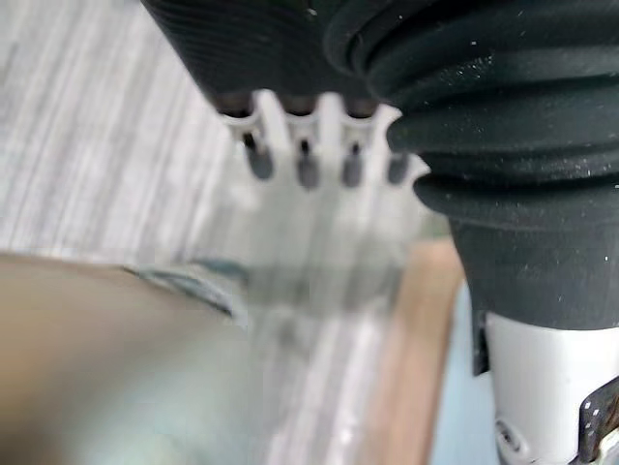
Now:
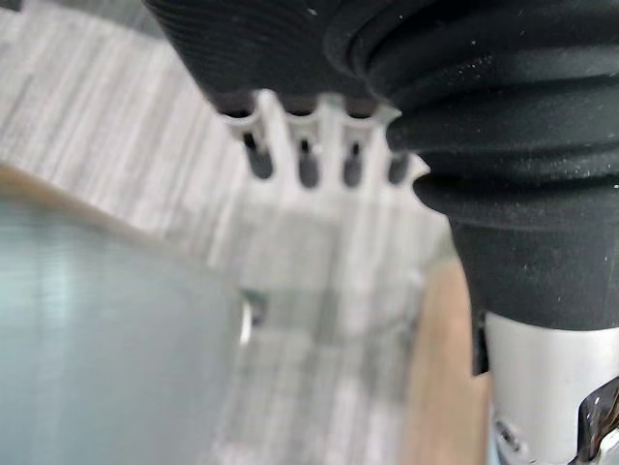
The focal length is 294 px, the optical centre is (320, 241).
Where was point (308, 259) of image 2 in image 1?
[289, 233]
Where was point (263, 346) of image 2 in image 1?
[244, 314]
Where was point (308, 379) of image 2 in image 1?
[286, 345]
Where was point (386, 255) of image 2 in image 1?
[370, 230]
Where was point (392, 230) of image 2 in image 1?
[378, 205]
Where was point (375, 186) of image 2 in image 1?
hidden
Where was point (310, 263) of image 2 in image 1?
[292, 237]
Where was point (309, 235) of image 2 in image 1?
[292, 210]
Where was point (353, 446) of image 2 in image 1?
[327, 405]
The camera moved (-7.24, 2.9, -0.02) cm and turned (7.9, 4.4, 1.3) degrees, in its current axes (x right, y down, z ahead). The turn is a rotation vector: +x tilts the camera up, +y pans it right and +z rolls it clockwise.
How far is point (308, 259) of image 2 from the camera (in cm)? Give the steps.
Same point in image 1: (289, 233)
Lens distortion: small
Corrected for the turn = (289, 233) rotated by (-7.9, -4.4, -1.3) degrees = (266, 275)
Disparity in x = 266 - 308 = -42 px
Pixels from centre = 266 - 320 = -54 px
Depth = (focal length * move right - pixels from centre * move ahead) / disparity = (294 * (-7.24) - (-54) * (-0.02)) / (-42) = (-2128.56 - 1.08) / (-42) = -2129.64 / (-42) = 50.7 cm
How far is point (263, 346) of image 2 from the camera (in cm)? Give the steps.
Same point in image 1: (244, 314)
Lens distortion: small
Corrected for the turn = (244, 314) rotated by (-7.9, -4.4, -1.3) degrees = (217, 363)
Disparity in x = 217 - 263 = -46 px
Pixels from centre = 217 - 320 = -103 px
Depth = (focal length * move right - pixels from centre * move ahead) / disparity = (294 * (-7.24) - (-103) * (-0.02)) / (-46) = (-2128.56 - 2.06) / (-46) = -2130.62 / (-46) = 46.3 cm
